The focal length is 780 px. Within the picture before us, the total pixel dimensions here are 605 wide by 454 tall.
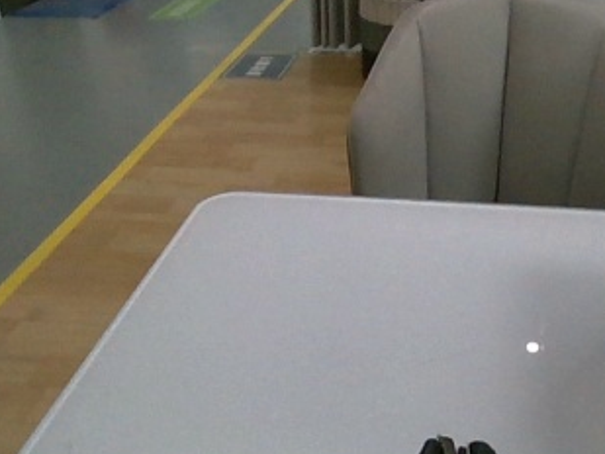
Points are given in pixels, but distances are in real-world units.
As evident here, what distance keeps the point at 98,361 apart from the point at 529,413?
387mm

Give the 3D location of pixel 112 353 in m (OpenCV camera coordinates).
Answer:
(-0.174, 0.117, 0.734)

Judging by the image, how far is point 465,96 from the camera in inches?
41.02

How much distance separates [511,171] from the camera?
108.4cm

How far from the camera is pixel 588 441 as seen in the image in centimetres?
57.8

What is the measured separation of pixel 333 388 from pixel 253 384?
0.231 feet

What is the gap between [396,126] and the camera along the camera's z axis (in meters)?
1.027

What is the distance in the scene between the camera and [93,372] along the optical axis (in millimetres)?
707

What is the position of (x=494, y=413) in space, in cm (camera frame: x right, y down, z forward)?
(15.7, 15.3, 61.9)

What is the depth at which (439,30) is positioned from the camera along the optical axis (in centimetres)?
102.0

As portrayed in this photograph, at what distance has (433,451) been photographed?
92mm

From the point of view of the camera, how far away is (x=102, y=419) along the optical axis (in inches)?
25.60

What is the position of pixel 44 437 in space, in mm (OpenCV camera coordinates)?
(-206, 169, 634)

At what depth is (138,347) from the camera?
74.2cm
